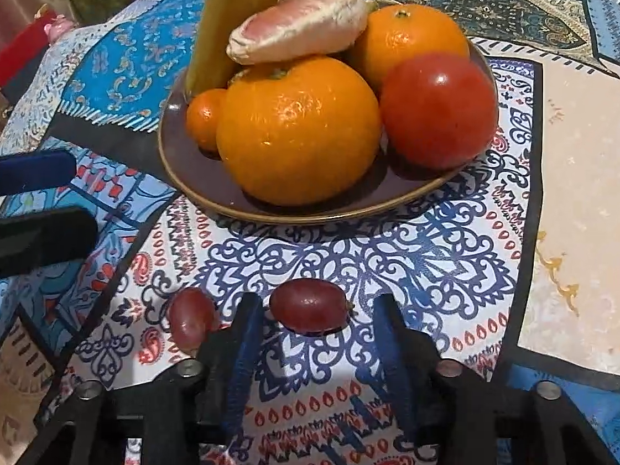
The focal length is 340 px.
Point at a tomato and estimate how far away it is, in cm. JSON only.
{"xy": [438, 110], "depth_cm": 11.2}
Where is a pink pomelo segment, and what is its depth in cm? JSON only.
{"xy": [298, 21], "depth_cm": 11.4}
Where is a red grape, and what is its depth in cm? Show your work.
Location: (311, 311)
Edges: (269, 299), (350, 315)
Span in the image = sqrt((350 - 269)^2 + (315 - 299)^2) = 83 px
Physical span ≈ 3.0 cm
Depth = focal length * physical span / span in the image = 340 * 3.0 / 83 = 12.3 cm
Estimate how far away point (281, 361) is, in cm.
12.0
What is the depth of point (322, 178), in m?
0.12
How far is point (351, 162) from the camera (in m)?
0.12
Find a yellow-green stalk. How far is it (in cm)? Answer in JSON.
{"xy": [236, 10], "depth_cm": 13.1}
